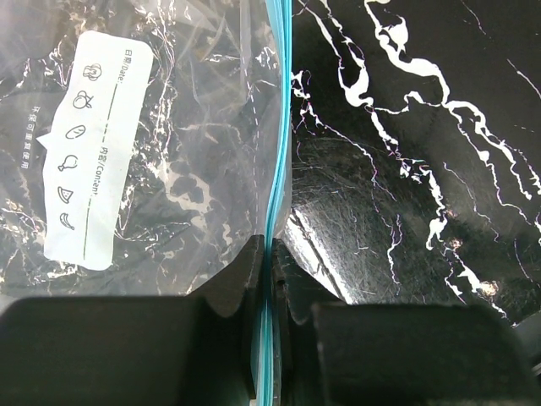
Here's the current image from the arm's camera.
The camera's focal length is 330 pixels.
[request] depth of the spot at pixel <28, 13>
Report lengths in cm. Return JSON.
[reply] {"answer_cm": 21}
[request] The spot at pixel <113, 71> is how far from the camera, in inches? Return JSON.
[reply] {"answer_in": 8}
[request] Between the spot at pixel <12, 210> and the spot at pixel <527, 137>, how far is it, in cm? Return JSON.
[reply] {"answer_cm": 33}
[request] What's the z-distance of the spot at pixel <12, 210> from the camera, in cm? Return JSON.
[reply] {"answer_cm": 20}
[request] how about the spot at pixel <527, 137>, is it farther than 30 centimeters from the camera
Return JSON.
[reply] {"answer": false}
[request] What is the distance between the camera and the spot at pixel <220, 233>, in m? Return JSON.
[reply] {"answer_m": 0.20}
